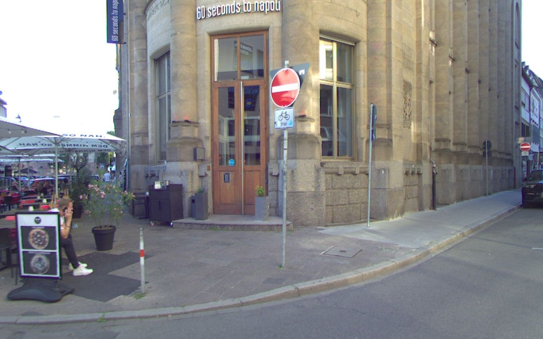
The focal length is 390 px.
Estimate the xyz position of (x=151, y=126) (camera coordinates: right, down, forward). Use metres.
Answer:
(-4.23, -1.46, 13.42)

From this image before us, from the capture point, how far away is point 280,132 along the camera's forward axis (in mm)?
11025

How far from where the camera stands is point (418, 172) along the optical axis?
15.1 meters

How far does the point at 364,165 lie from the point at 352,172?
0.50 metres

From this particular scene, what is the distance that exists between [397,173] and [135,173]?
8712mm

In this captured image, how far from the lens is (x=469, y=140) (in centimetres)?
2159

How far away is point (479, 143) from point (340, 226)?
17363 mm

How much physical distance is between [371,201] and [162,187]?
5736mm

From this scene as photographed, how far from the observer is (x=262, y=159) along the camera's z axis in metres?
11.2

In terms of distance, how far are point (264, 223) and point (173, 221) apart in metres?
2.48

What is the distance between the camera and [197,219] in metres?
10.2

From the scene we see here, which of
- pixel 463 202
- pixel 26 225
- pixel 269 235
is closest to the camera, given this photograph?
pixel 26 225

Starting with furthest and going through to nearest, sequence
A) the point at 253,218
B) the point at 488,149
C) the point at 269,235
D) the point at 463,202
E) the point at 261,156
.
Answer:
the point at 488,149 → the point at 463,202 → the point at 261,156 → the point at 253,218 → the point at 269,235

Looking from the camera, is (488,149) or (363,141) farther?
(488,149)

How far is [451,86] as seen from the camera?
18.9 metres

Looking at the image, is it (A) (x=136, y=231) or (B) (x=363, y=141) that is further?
(B) (x=363, y=141)

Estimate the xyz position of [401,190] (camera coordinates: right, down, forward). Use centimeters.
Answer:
(412, 66, 1316)

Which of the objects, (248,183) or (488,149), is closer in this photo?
(248,183)

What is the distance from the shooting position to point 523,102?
39313 millimetres

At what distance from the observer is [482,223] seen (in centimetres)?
1226

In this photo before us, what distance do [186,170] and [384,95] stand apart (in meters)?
6.60

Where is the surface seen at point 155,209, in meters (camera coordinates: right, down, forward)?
(-3.22, 1.07, 10.55)

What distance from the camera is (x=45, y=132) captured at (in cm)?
870
